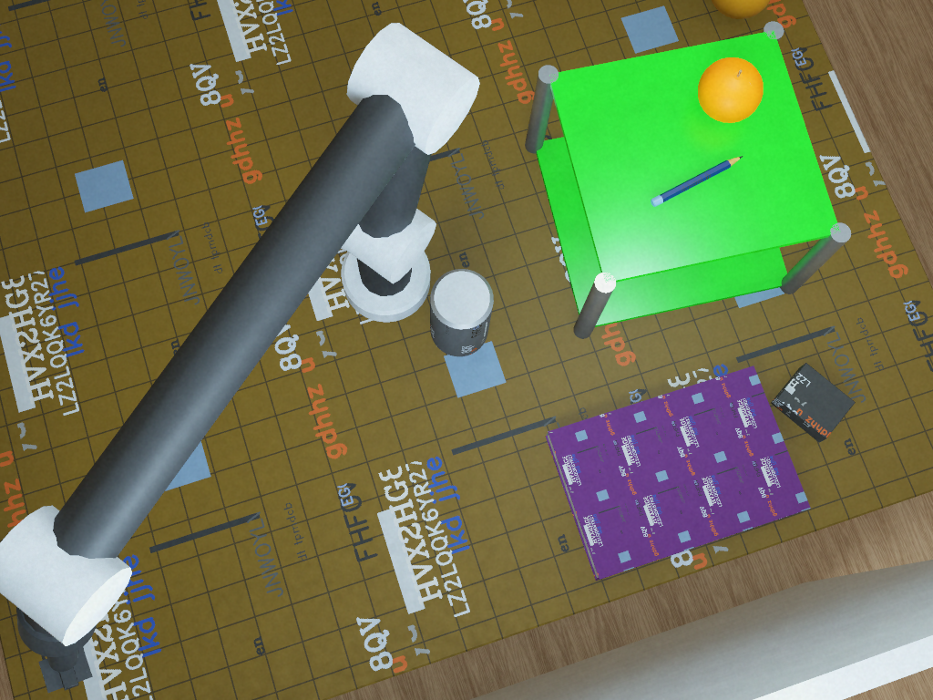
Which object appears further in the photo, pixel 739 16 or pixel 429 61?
pixel 739 16

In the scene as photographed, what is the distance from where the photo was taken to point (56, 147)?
4.401 ft

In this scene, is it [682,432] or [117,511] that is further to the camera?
[682,432]

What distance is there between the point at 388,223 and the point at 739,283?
45.4cm

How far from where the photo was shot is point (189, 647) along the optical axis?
1202 millimetres

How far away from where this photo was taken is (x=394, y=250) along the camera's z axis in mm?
1109

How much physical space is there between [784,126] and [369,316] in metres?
0.492

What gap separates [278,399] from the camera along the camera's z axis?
1.273 metres

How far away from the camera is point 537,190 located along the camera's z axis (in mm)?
1346

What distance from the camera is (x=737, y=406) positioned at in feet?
4.128

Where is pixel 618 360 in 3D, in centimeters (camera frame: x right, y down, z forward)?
(17.3, 1.2, 129.6)

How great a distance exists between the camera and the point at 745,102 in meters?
1.136

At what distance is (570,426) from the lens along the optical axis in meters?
1.247

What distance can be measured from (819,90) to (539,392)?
1.692 ft

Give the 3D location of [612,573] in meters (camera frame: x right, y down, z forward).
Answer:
(0.155, 0.237, 1.208)

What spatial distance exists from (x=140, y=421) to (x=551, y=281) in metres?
0.565

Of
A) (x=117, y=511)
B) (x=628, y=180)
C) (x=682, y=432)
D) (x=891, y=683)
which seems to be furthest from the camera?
(x=891, y=683)
